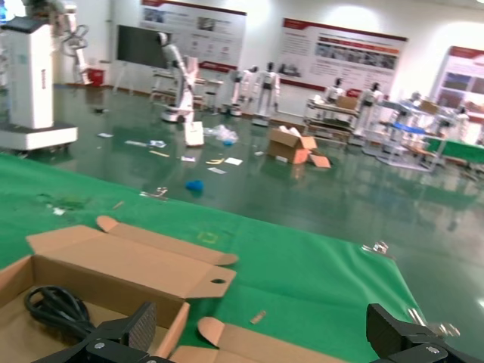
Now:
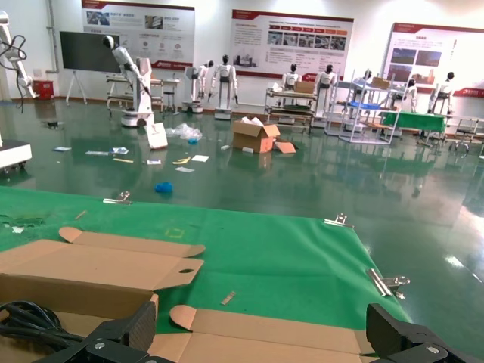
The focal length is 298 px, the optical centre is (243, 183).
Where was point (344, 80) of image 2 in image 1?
[389, 100]
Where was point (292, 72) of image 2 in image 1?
[336, 86]
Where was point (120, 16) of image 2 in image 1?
[175, 15]
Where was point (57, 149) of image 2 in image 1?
[99, 135]
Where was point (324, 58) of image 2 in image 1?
[371, 75]
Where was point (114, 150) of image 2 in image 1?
[152, 142]
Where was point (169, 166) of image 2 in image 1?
[201, 165]
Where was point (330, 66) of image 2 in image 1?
[376, 84]
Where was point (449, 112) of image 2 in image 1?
out of view
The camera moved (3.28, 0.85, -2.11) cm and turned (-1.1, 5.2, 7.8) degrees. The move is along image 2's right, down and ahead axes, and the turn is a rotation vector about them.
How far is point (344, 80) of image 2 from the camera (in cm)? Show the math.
Match in image 1: (389, 100)
Lens distortion: small
With the camera's turn undone = (389, 100) rotated by (1.1, -5.2, -7.8) degrees = (345, 80)
Disparity in x = 345 - 344 = 1 px, too small to triangulate
Depth by eye: about 616.0 cm
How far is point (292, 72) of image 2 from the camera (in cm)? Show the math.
Match in image 1: (336, 86)
Lens distortion: small
With the camera's turn undone = (336, 86) rotated by (1.1, -5.2, -7.8) degrees = (294, 72)
Disparity in x = 294 - 292 = 2 px, too small to triangulate
Depth by eye: about 622.6 cm
